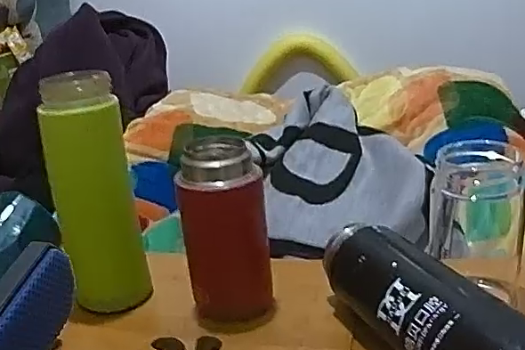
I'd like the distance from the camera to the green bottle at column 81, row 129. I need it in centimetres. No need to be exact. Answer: 36 cm
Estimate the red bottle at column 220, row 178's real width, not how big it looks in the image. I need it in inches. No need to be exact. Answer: 2 in
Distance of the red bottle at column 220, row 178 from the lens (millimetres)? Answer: 351 mm
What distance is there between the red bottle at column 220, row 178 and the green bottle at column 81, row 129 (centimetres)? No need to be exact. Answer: 10 cm
